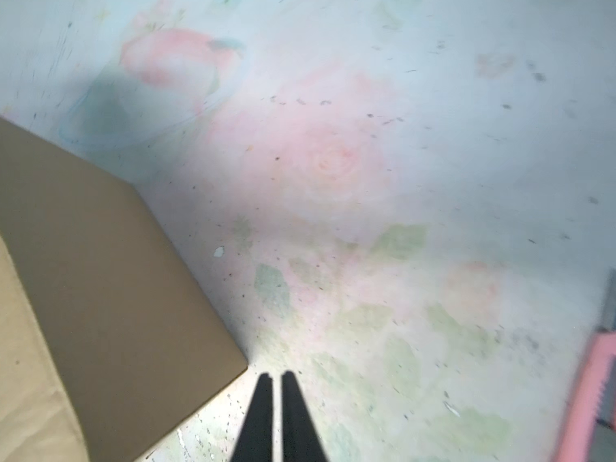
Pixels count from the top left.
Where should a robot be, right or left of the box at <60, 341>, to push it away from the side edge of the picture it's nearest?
left
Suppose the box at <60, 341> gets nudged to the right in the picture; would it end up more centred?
yes
